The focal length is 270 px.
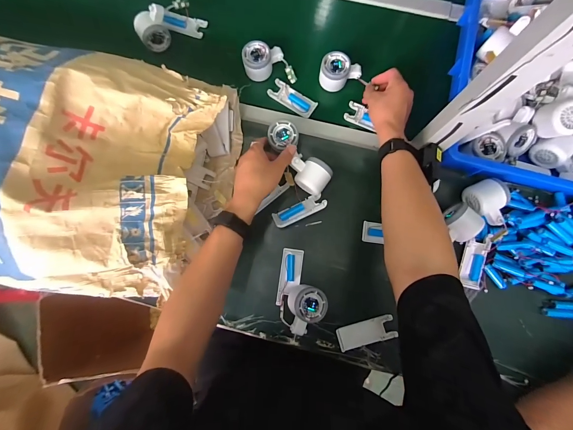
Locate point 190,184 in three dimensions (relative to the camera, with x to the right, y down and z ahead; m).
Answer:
(-0.191, -0.062, 0.544)

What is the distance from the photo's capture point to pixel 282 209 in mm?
550

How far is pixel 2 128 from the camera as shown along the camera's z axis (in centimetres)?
34.8

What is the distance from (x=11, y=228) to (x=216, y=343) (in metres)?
0.48

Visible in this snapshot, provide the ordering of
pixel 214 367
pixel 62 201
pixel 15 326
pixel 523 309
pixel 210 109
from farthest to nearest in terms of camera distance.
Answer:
pixel 15 326 → pixel 214 367 → pixel 523 309 → pixel 210 109 → pixel 62 201

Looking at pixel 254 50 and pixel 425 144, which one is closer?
pixel 425 144

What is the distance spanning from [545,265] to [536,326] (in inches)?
4.60

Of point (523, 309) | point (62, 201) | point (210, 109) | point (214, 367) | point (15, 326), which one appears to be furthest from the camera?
point (15, 326)

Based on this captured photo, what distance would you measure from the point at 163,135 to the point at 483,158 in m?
0.56

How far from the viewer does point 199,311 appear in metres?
0.37

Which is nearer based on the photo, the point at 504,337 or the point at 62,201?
the point at 62,201

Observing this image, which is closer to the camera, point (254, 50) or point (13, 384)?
point (254, 50)

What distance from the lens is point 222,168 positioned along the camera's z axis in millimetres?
563

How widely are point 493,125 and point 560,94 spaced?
13.6 cm

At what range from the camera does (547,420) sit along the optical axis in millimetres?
465

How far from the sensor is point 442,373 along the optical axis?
0.28 metres

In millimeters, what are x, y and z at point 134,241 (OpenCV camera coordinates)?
(-225, 39, 402)

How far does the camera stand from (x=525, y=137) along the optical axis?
1.632ft

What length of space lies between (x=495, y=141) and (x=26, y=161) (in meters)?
0.74

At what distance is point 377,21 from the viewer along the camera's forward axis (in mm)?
783

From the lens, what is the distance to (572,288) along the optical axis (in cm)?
51.7

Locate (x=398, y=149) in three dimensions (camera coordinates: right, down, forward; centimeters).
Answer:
(18.2, -10.7, 44.1)

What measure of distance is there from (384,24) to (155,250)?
836mm
